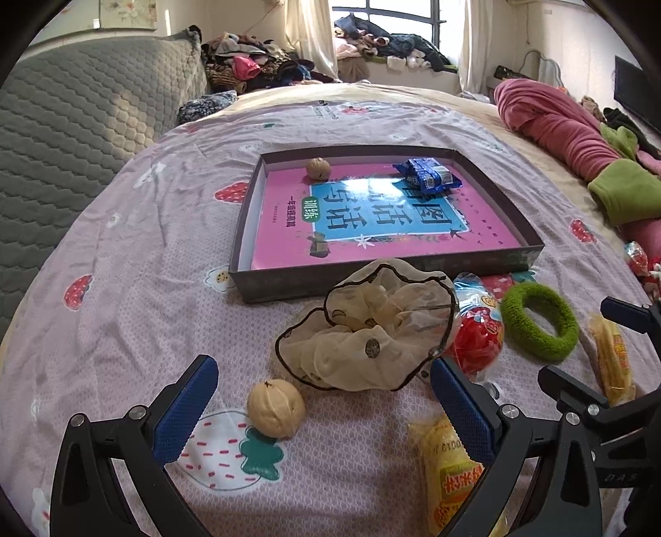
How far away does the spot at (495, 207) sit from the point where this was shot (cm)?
26.5
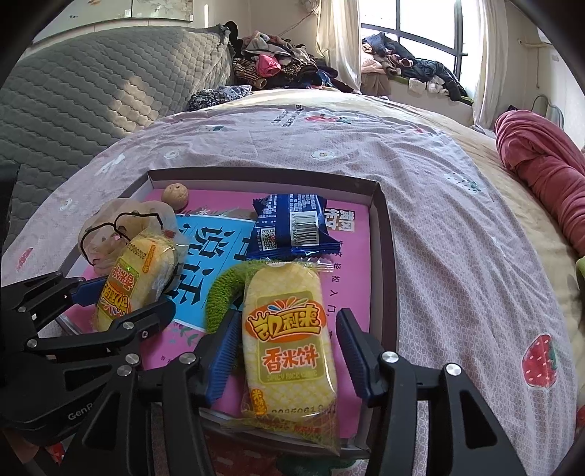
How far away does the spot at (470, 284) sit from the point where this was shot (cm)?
15.2
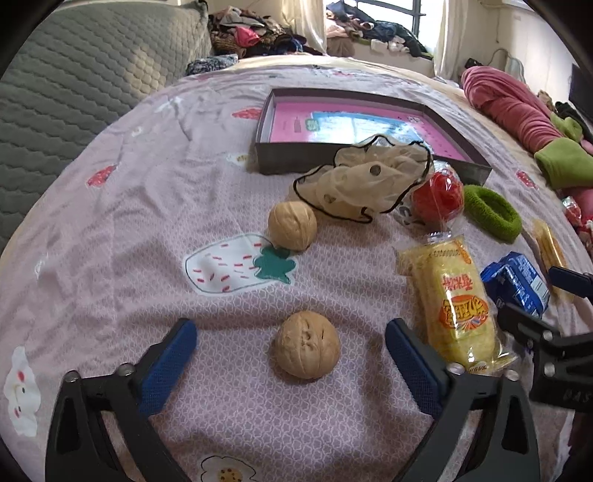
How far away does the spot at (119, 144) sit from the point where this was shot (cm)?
28.6
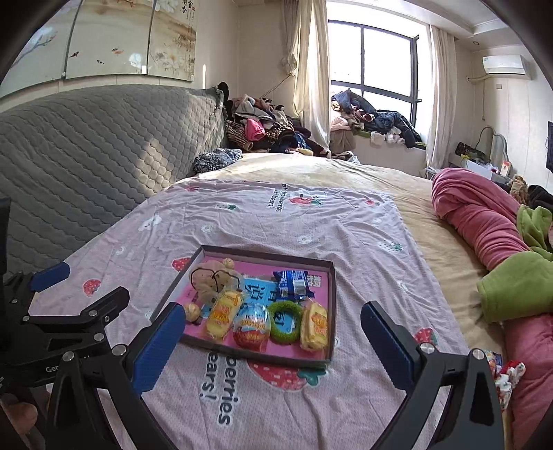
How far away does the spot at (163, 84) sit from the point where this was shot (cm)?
101.6
